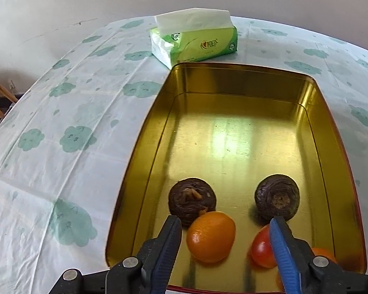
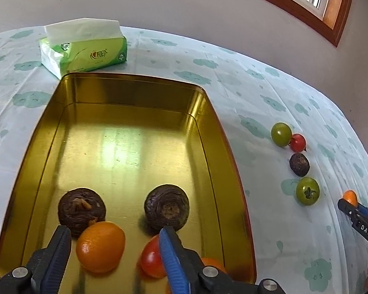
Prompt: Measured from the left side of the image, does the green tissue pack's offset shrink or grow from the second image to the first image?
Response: grow

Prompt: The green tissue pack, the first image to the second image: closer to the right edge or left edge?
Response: left edge

